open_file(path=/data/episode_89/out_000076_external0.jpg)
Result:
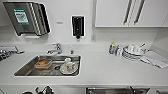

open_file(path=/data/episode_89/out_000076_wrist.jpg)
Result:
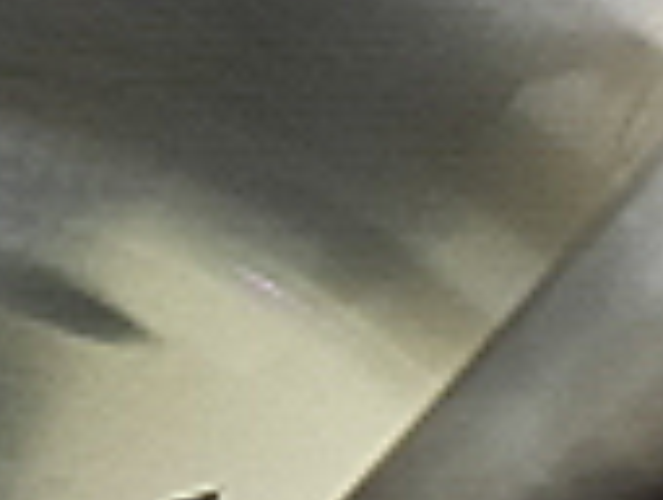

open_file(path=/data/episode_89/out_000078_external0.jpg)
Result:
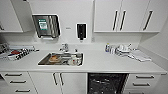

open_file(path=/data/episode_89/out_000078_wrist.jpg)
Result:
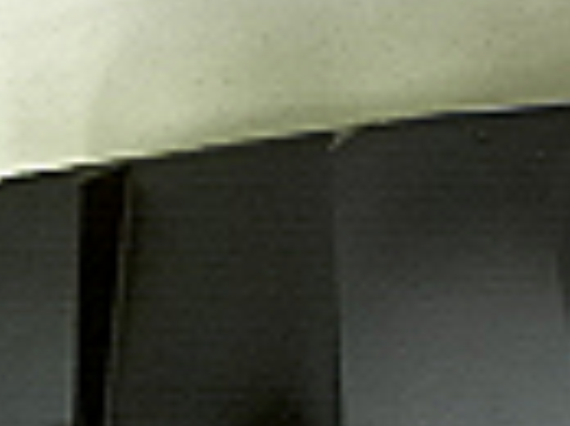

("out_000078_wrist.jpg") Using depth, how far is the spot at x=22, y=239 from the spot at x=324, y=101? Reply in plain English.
Taking depth into account, the spot at x=22, y=239 and the spot at x=324, y=101 are 34.2 cm apart.
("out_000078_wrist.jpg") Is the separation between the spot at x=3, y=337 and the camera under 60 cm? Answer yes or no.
Yes.
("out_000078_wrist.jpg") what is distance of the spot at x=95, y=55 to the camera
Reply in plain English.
The camera is separated from the spot at x=95, y=55 by 77.6 cm.
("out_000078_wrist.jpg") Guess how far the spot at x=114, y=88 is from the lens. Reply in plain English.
The spot at x=114, y=88 has a depth from the camera of 76.4 cm.
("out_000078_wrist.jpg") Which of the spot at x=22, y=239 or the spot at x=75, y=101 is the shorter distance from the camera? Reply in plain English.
Depth-wise, of the spot at x=22, y=239 and the spot at x=75, y=101, the nearer is the spot at x=22, y=239.
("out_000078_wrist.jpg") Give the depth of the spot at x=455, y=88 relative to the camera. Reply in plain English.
The distance from the camera to the spot at x=455, y=88 is 60.4 cm.
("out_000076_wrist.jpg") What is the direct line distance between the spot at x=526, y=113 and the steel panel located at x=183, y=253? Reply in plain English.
The segment joining the spot at x=526, y=113 and the steel panel located at x=183, y=253 has a length of 6.5 cm.
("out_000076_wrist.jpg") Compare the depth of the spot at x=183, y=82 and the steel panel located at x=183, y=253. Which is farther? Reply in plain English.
Comparing the spot at x=183, y=82 with the steel panel located at x=183, y=253, the object at greater depth is the steel panel located at x=183, y=253.
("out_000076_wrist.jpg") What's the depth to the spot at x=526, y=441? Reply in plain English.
The spot at x=526, y=441 has a depth from the camera of 12.0 cm.
